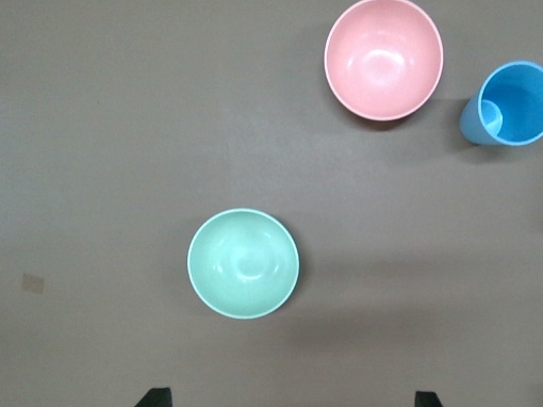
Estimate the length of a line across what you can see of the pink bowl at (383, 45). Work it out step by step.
Actual size ~ 13.5 cm
Opposite edges: (325, 58), (442, 58)
Size in the image = 442 - 325 = 117 px
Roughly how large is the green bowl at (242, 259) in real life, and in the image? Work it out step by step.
Actual size ~ 13.7 cm
Opposite edges: (187, 263), (298, 263)
Size in the image = 298 - 187 = 111 px
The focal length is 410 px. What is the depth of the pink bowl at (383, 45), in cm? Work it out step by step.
Distance from the camera = focal length * actual size / size in the image = 410 * 13.5 / 117 = 47.3 cm
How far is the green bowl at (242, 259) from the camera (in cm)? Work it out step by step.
Distance from the camera = focal length * actual size / size in the image = 410 * 13.7 / 111 = 50.6 cm
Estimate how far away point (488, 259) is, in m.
0.547
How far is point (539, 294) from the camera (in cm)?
55.2
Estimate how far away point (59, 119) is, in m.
0.530
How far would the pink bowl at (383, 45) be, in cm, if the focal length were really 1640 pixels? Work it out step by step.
Distance from the camera = focal length * actual size / size in the image = 1640 * 13.5 / 117 = 189.2 cm
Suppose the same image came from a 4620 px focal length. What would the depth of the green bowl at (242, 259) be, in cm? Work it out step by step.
Distance from the camera = focal length * actual size / size in the image = 4620 * 13.7 / 111 = 570.2 cm
